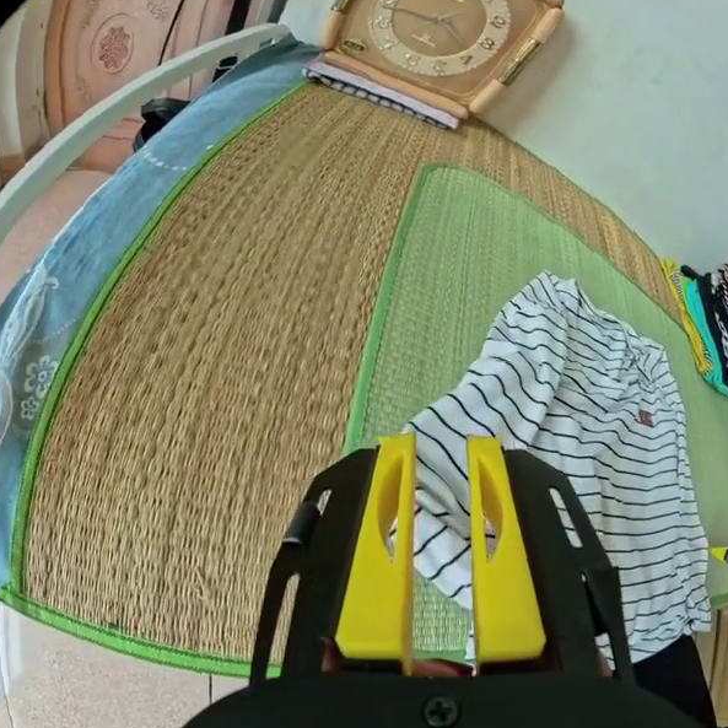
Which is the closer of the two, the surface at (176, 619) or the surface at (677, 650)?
surface at (176, 619)
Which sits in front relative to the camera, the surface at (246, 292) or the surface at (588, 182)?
surface at (246, 292)
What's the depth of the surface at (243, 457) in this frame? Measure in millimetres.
249
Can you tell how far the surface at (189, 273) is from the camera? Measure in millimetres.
309
